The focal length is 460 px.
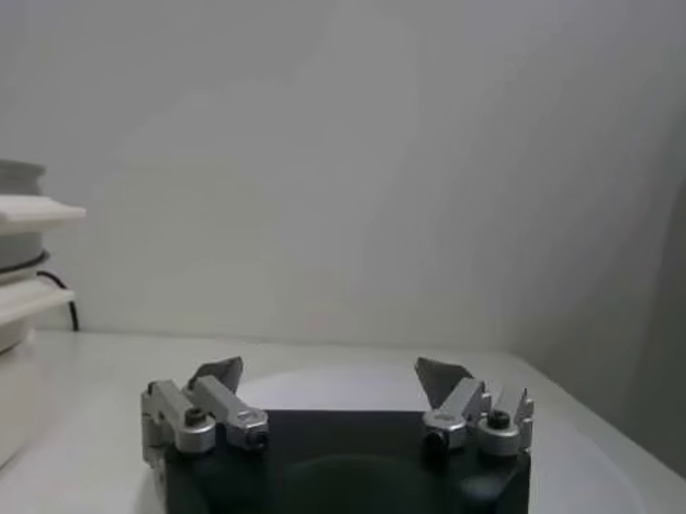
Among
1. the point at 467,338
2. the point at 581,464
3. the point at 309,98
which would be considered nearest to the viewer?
the point at 581,464

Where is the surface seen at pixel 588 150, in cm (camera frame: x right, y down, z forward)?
(33.4, -14.6, 64.7)

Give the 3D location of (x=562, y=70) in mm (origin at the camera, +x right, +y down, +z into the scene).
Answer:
(289, -247, 627)

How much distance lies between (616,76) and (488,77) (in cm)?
17.2

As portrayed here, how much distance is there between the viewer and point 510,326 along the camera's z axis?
26.71 inches

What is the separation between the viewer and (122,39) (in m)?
0.583

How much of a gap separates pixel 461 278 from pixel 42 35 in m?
0.657

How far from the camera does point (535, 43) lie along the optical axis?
0.619 m

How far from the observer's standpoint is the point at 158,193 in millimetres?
610

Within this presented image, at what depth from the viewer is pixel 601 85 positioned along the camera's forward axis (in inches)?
24.99

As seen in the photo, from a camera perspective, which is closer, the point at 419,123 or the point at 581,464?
the point at 581,464

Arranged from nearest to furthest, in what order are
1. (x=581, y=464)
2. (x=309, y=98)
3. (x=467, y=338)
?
(x=581, y=464) → (x=309, y=98) → (x=467, y=338)

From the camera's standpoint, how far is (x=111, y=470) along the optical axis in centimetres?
32.7

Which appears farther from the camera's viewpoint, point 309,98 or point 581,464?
point 309,98

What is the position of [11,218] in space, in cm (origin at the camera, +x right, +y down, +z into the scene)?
(-19.0, -2.2, 24.8)

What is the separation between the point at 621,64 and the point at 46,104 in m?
0.770

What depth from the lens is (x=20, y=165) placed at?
0.298 meters

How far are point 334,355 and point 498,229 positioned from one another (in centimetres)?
28.6

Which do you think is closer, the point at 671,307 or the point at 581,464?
the point at 581,464

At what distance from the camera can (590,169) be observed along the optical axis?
65.2 centimetres

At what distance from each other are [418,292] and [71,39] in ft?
1.906

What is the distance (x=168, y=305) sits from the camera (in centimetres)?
63.1

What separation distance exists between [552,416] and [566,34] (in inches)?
19.00
